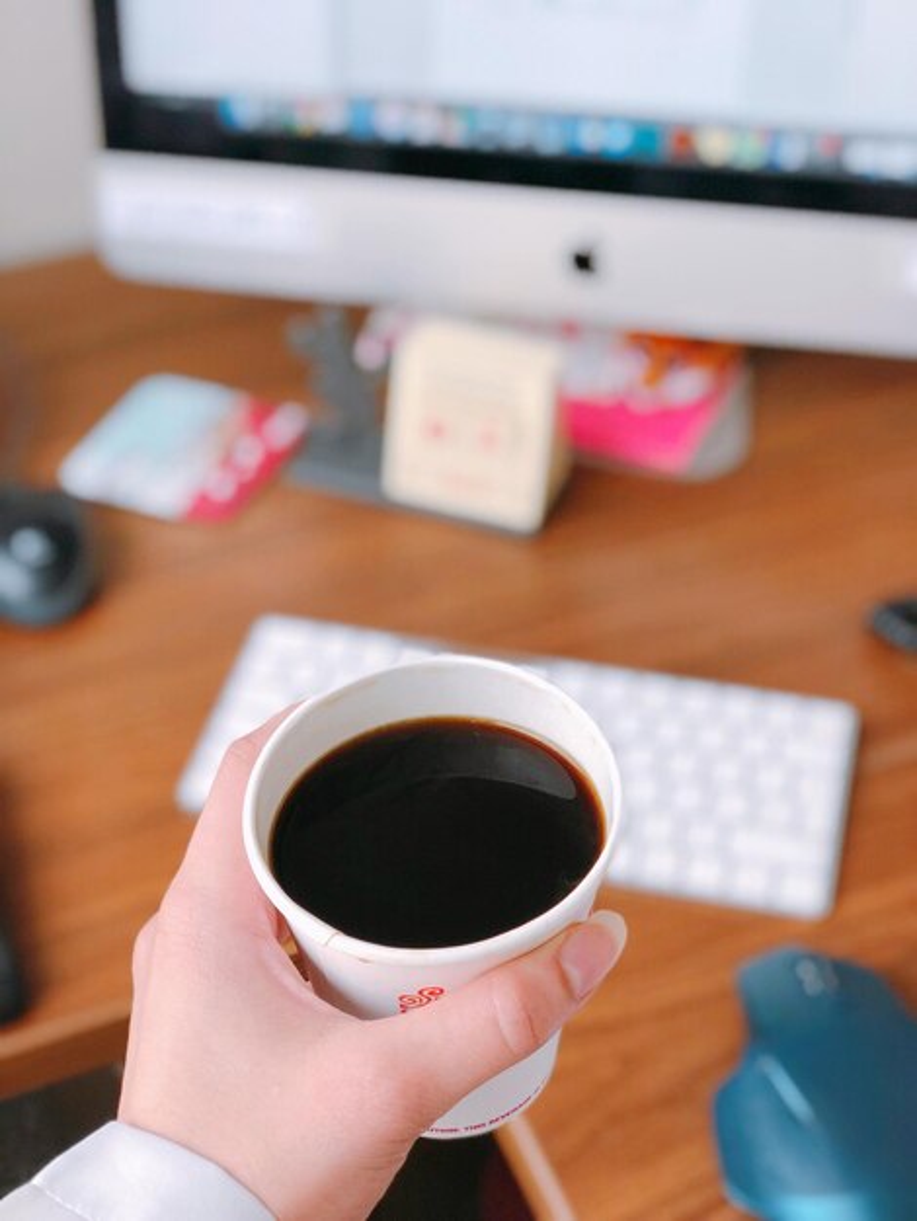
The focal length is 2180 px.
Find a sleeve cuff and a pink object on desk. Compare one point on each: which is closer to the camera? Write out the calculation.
Sleeve cuff: pixel (143, 1181), depth ≈ 62.1 cm
Pink object on desk: pixel (648, 398), depth ≈ 104.6 cm
Compare the depths: 62.1 < 104.6
Answer: sleeve cuff
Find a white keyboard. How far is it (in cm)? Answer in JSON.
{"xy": [664, 738], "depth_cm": 84.9}
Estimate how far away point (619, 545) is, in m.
0.973
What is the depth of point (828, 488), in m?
1.005
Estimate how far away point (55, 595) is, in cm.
92.7
